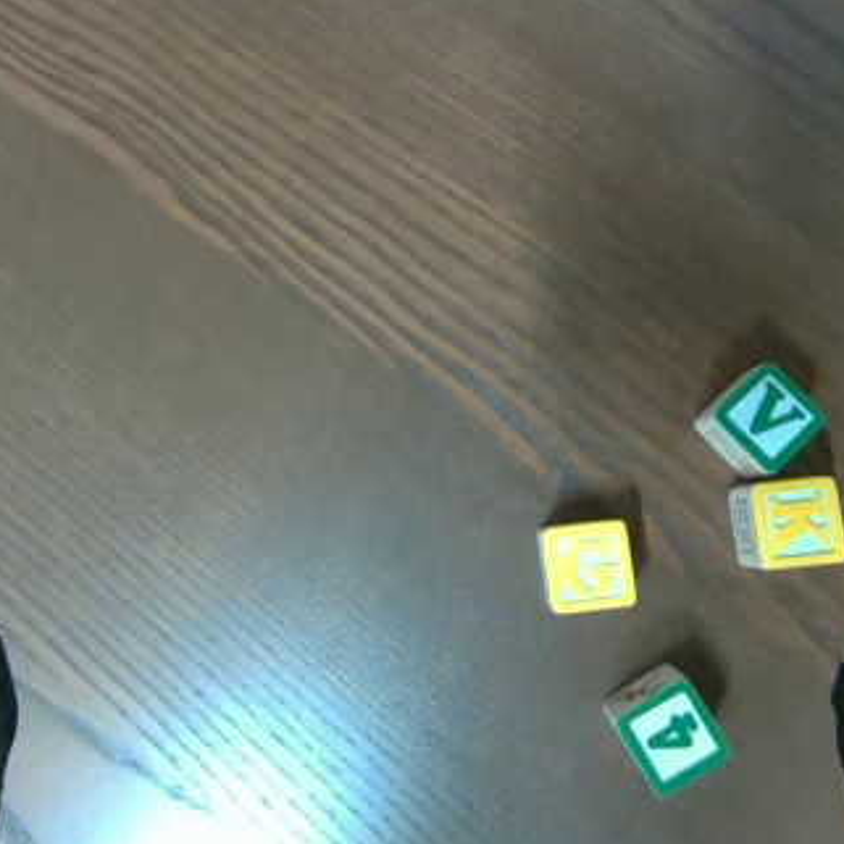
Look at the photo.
**Tell me how wide the yellow cube seen at (582, 550) is. (in centimetres)**
3.0 cm

**What's the distance to the yellow cube seen at (582, 550) from the camera position in centimetres?**
30.6 cm

